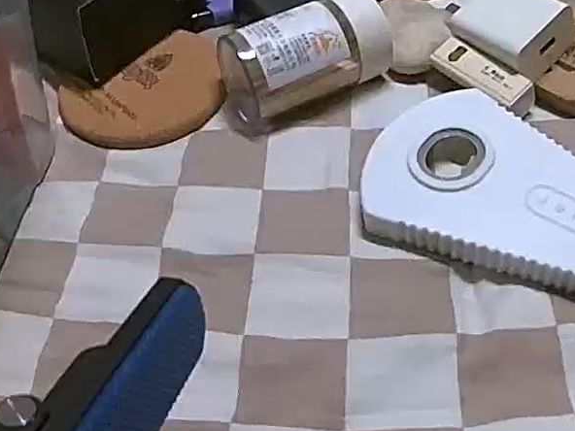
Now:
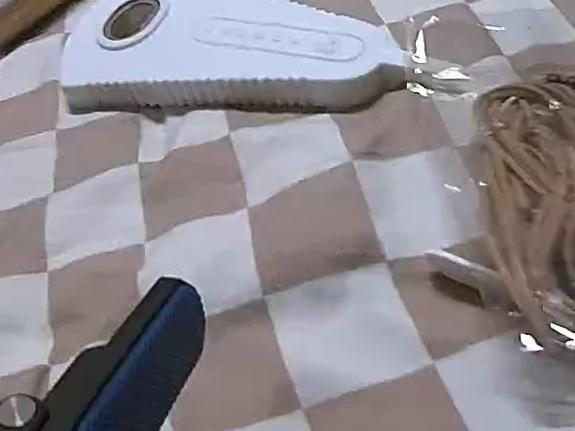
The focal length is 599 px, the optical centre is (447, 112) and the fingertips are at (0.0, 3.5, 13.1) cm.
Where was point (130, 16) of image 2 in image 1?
[446, 149]
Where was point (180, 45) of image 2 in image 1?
[508, 208]
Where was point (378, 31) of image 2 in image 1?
out of view
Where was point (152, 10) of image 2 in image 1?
[476, 152]
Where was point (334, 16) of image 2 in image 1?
out of view
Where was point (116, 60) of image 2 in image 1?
[434, 203]
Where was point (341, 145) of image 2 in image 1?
out of view
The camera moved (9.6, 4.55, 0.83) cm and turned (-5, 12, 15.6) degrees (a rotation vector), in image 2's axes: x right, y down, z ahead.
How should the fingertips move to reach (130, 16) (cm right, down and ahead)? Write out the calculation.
In image 1: (446, 149)
Lens distortion: too large to triangulate
Depth by eye: about 24.9 cm
Right of the camera: about -14.8 cm
Down from the camera: about -4.5 cm
Offset = (right, down, depth) - fingertips = (-14.8, -4.5, 24.9) - (0.0, 3.5, 13.1) = (-14.8, -8.0, 11.8) cm
Is that point where the fingertips would close? no
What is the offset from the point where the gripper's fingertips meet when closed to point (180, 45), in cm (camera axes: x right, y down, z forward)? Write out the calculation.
In image 1: (508, 208)
Lens distortion: too large to triangulate
Depth by eye: about 23.5 cm
Right of the camera: about -11.4 cm
Down from the camera: about -2.9 cm
Offset = (right, down, depth) - fingertips = (-11.4, -2.9, 23.5) - (0.0, 3.5, 13.1) = (-11.4, -6.4, 10.4) cm
Is that point where the fingertips would close? no
